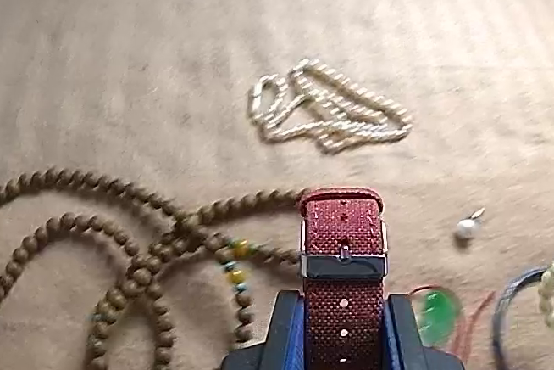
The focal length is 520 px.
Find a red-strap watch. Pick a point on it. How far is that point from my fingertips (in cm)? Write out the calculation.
Where the fingertips would meet: at (337, 311), depth ≈ 13.1 cm
Red-strap watch: at (344, 243), depth ≈ 11.6 cm
Ahead = object depth − fingertip depth = 11.6 − 13.1 = -1.5 cm
Right of the fingertips ≈ 0.1 cm
Down from the fingertips ≈ -2.0 cm
Total distance = √(ahead² + right² + down²) = √((-1.5)² + 0.1² + (-2.0)²) = 2.5 cm
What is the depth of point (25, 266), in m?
0.18
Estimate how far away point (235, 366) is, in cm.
9.2
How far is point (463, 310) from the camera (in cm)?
22.2
